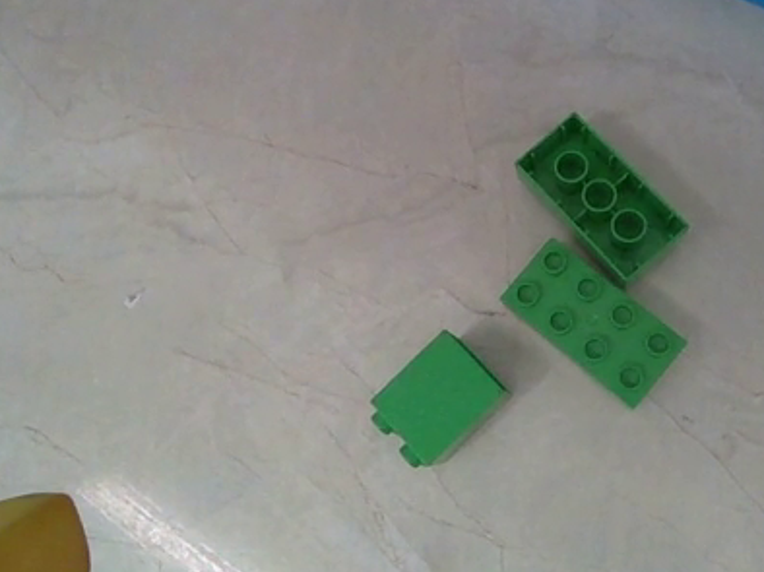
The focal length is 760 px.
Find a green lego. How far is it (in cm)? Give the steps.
Pixel: (592, 320)
Edges: (526, 268), (661, 376)
Apparent size = sqrt((661 - 526)**2 + (376 - 268)**2) = 173 px
True size ~ 6.3 cm
Distance from the camera = focal length * true size / apparent size = 760 * 6.3 / 173 = 27.7 cm
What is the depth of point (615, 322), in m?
0.275
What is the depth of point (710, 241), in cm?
30.0
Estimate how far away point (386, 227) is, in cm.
32.5
